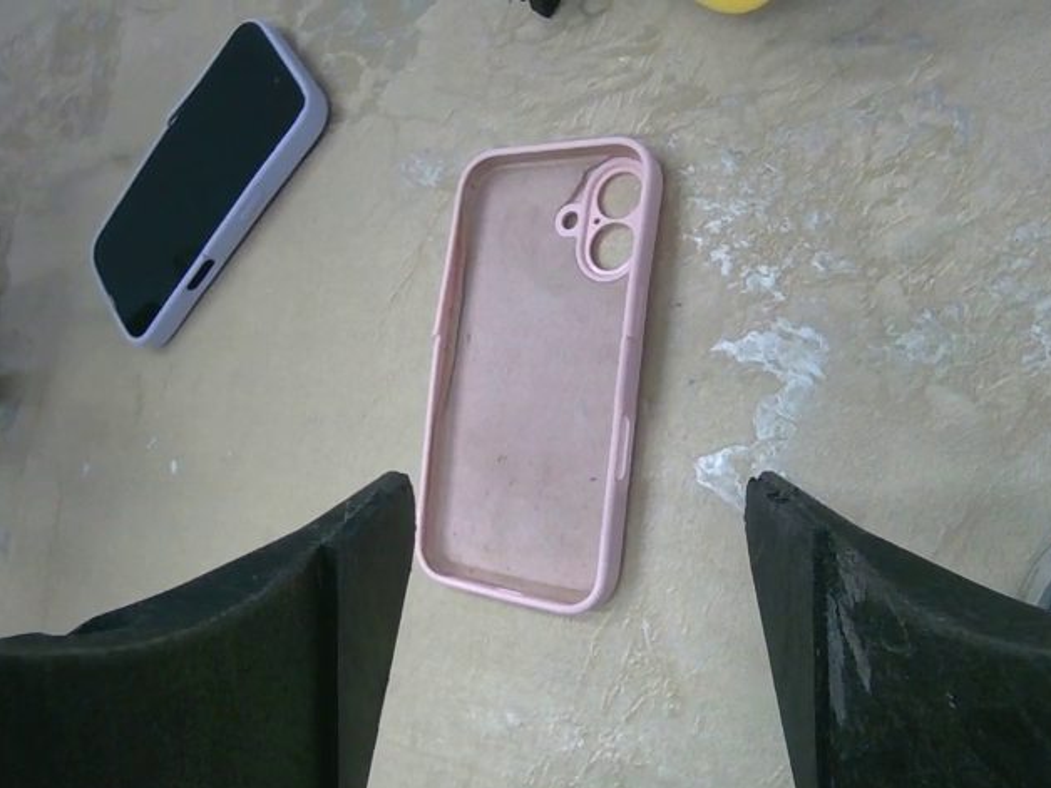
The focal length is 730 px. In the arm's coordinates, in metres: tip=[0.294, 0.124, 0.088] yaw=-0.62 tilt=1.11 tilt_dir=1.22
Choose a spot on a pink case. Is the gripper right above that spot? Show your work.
Pink case: pixel (531, 405)
Going straight down, the gripper lands at: (708, 497)
Offset right in the image ≈ -0.060 m
Offset up in the image ≈ 0.032 m
Image right, in the arm's axes = (cos(yaw), sin(yaw)) = (cos(-0.62), sin(-0.62)) = (0.814, -0.581)
Image up, in the arm's axes = (-sin(yaw), cos(yaw)) = (0.581, 0.814)
Move = offset right × image right + offset up × image up = -0.060 × (0.814, -0.581) + 0.032 × (0.581, 0.814) = (-0.030, 0.061) m
New position = tip + move = (0.294, 0.124) + (-0.030, 0.061) = (0.264, 0.185) m
Distance to move = √((-0.030)² + 0.061²) = 0.068 m
Lined up (within 0.02 m)? 0.068 ≥ 0.02, so no
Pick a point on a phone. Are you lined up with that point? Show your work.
Phone: pixel (246, 124)
Going straight down, the gripper lands at: (708, 497)
Offset right in the image ≈ -0.194 m
Offset up in the image ≈ 0.164 m
Image right, in the arm's axes = (cos(yaw), sin(yaw)) = (cos(-0.62), sin(-0.62)) = (0.814, -0.581)
Image up, in the arm's axes = (-sin(yaw), cos(yaw)) = (0.581, 0.814)
Move = offset right × image right + offset up × image up = -0.194 × (0.814, -0.581) + 0.164 × (0.581, 0.814) = (-0.063, 0.246) m
New position = tip + move = (0.294, 0.124) + (-0.063, 0.246) = (0.231, 0.370) m
Distance to move = √((-0.063)² + 0.246²) = 0.254 m
Lined up (within 0.02 m)? 0.254 ≥ 0.02, so no
